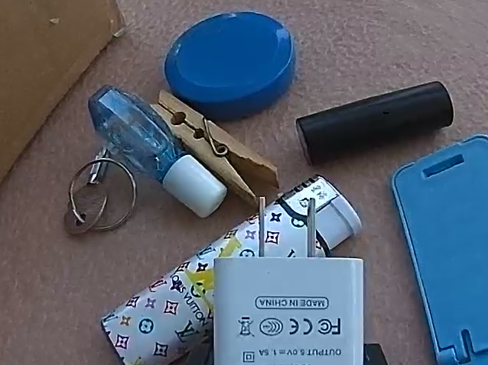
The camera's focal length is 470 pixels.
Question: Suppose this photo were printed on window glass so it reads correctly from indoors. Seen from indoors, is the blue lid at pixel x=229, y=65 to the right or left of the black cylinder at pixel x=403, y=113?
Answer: left

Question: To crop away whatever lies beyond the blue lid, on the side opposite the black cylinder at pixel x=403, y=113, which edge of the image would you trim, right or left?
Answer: left

